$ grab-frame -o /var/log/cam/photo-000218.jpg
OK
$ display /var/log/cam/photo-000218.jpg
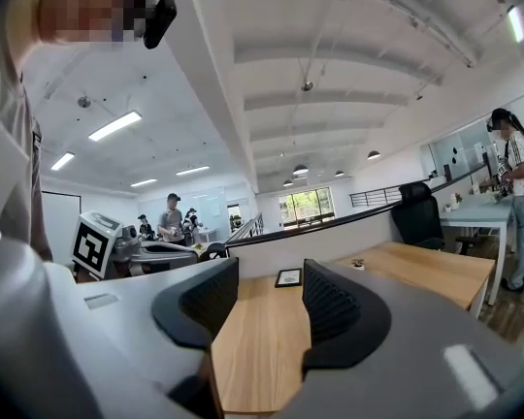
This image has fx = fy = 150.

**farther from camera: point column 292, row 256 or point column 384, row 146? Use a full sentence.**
In this photo, of point column 292, row 256 and point column 384, row 146, the more distant one is point column 384, row 146.

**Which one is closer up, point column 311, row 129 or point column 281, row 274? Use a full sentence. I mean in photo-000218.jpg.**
Between point column 311, row 129 and point column 281, row 274, the lens is nearest to point column 281, row 274.

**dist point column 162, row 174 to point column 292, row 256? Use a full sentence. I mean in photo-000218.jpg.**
Measured in 3D, the distance from point column 162, row 174 to point column 292, row 256 is 21.3ft.

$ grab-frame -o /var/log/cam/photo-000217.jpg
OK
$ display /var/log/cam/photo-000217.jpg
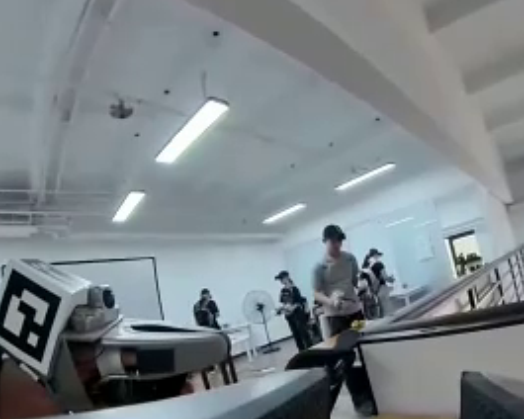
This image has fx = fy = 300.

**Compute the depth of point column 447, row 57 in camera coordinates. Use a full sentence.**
The distance from the camera to point column 447, row 57 comes out to 10.4ft.

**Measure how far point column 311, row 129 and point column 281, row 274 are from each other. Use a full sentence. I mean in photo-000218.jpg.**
A straight line from point column 311, row 129 to point column 281, row 274 would be 16.7ft long.

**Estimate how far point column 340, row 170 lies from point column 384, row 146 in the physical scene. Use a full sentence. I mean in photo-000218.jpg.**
The actual distance between point column 384, row 146 and point column 340, row 170 is close to 7.2ft.

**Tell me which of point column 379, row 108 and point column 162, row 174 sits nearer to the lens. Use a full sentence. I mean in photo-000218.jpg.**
The nearer to the camera, of point column 379, row 108 and point column 162, row 174, is point column 379, row 108.

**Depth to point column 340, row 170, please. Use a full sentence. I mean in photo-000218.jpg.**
The estimated depth of point column 340, row 170 from the camera is 19.1ft.

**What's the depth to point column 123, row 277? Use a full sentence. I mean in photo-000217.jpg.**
The distance between the lens and point column 123, row 277 is 8.5ft.

